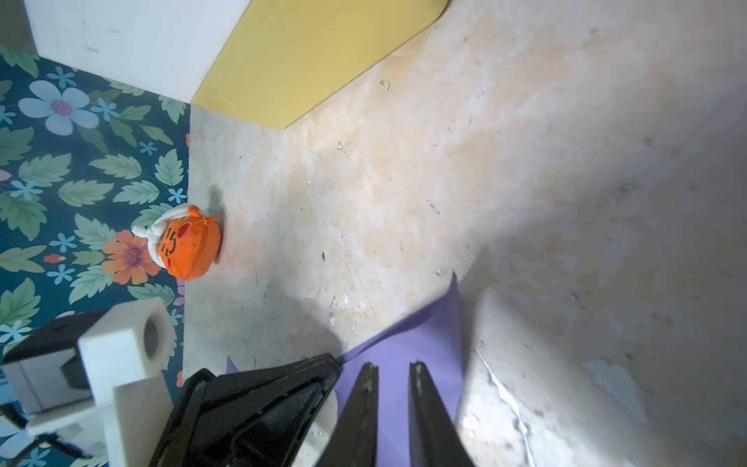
What's the along-axis gap between the gripper tips and the orange plush toy, in centimeters? Answer in a sentence. -> The gripper's remaining advance to be level with the orange plush toy is 23.4 cm.
Relative to the TCP, is the orange plush toy off to the right? (Y/N) -> N.
In the photo, does the purple paper at pixel (424, 339) appear to the left of the hand? (Y/N) -> N.
